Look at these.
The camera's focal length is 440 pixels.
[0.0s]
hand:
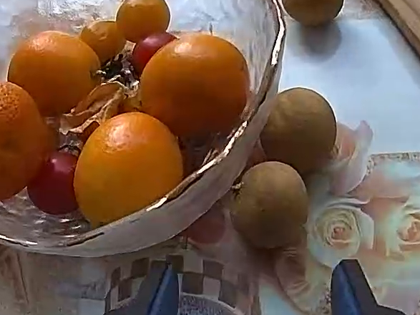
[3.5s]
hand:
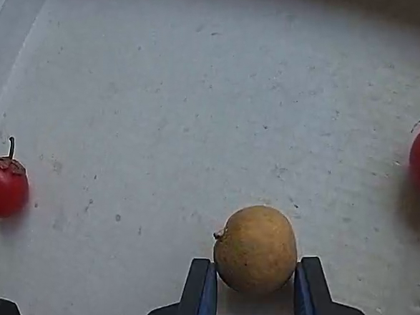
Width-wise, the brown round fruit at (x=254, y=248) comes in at two centimetres.
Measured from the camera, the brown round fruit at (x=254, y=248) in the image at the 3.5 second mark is eleven centimetres away.
